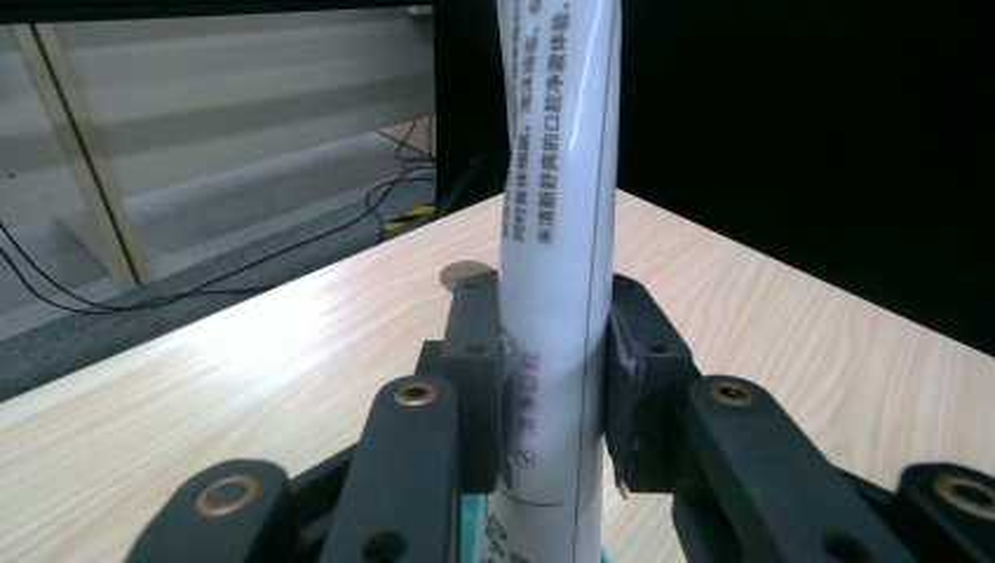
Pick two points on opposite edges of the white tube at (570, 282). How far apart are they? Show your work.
Actual span ~ 1.9 cm
Edge pixels: (500, 279), (608, 284)
Span in pixels = sqrt((608 - 500)**2 + (284 - 279)**2) = 108 px
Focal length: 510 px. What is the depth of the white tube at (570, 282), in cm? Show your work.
Distance from the camera = focal length * actual span / span in pixels = 510 * 1.9 / 108 = 9.0 cm
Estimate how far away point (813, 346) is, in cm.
39.8
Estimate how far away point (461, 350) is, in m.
0.079
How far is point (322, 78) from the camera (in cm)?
149.3
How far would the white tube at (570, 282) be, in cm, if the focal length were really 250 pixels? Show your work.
Distance from the camera = focal length * actual span / span in pixels = 250 * 1.9 / 108 = 4.4 cm
